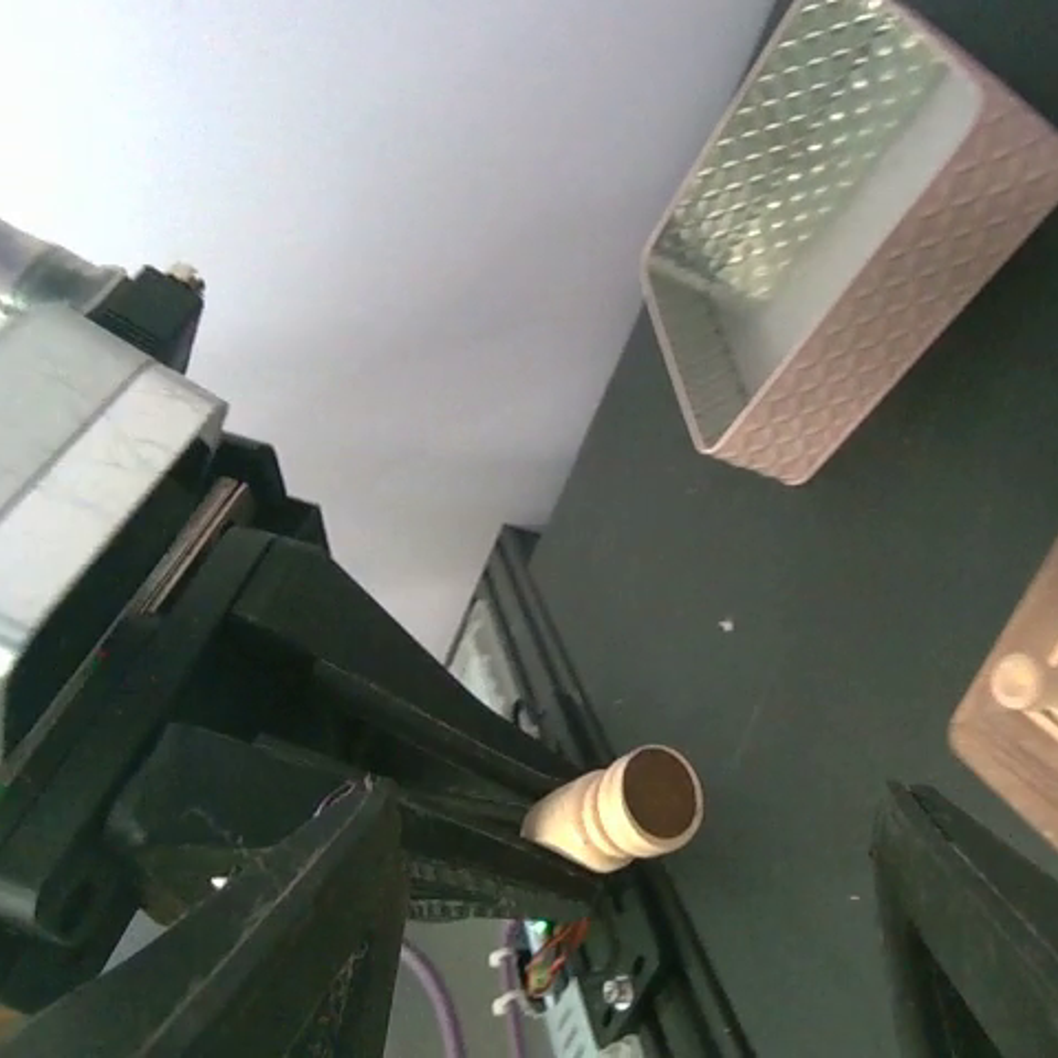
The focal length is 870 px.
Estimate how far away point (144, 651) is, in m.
0.140
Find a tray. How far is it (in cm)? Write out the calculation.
Position in the image: (931, 309)
Endpoints: (675, 392), (967, 55)
Apparent span = sqrt((967 - 675)**2 + (392 - 55)**2) = 446 px
Real span ~ 17.6 cm
Depth = focal length * real span / apparent span = 870 * 17.6 / 446 = 34.3 cm
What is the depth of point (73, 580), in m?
0.086
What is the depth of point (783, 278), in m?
0.455
